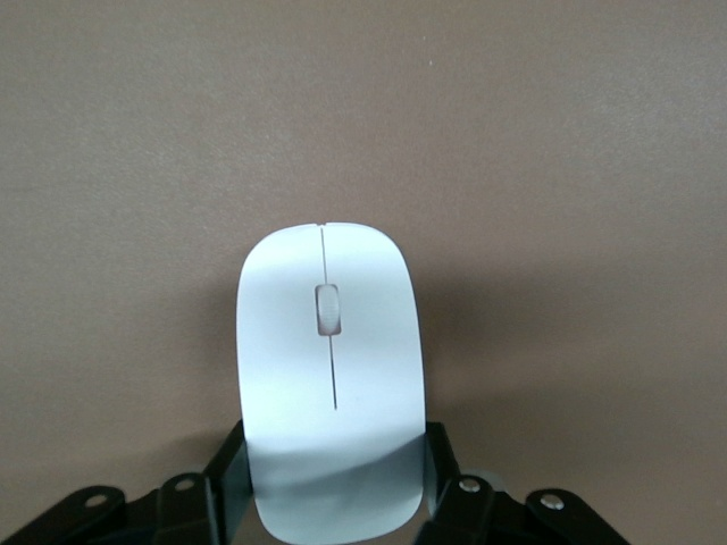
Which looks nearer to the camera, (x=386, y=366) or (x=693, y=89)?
(x=386, y=366)

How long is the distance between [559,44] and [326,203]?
0.103 m

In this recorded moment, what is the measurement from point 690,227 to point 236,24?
184 mm

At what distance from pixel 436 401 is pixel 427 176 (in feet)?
0.272

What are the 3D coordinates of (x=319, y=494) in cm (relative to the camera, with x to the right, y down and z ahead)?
(-1.5, 7.0, 14.1)

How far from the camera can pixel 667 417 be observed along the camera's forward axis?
0.176 meters

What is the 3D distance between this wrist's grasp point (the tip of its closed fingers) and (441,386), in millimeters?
44

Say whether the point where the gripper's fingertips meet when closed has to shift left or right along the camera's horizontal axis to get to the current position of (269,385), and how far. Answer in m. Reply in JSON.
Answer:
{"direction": "left", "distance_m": 0.020}

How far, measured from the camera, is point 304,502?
14.2cm

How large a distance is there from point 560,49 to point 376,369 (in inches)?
5.21

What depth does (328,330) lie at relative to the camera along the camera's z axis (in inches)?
5.39

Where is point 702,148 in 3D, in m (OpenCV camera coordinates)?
(0.129, -0.050, 0.168)

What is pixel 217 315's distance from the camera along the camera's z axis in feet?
0.505

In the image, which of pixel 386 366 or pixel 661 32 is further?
pixel 661 32

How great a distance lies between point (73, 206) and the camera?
0.478ft

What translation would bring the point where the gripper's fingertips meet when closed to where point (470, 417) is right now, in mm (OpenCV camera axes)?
(50, -9, 2)

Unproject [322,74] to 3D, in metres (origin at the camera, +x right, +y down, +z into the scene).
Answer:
(-0.015, -0.070, 0.151)

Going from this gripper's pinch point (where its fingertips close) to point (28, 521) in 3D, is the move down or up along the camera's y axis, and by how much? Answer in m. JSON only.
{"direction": "down", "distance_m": 0.023}

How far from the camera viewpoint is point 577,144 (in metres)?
0.163

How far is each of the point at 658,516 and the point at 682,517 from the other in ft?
0.034

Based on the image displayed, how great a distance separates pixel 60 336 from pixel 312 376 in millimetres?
89

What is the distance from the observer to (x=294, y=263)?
138mm

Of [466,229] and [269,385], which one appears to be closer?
[269,385]

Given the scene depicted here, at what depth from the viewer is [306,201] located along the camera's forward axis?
6.05 inches

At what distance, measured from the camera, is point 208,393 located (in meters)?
0.156
